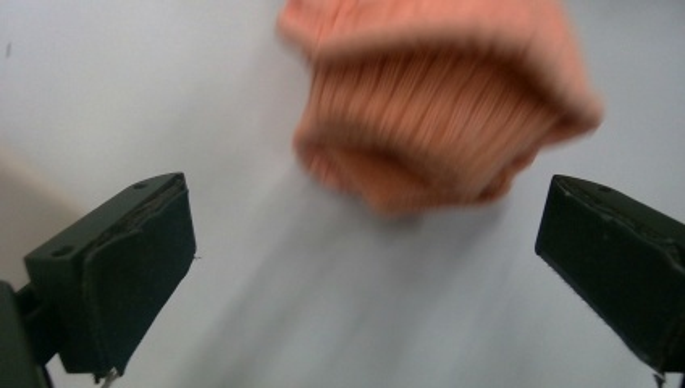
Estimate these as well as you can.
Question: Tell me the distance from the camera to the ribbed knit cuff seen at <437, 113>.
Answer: 10.6 cm

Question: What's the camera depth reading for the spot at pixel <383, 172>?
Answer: 12.8 cm

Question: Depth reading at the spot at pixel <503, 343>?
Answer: 13.7 cm

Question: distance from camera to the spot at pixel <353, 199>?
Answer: 15.6 cm

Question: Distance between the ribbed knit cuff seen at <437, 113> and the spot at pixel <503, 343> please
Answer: 9.5 cm

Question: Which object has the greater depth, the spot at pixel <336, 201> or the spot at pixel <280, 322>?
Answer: The spot at pixel <336, 201>

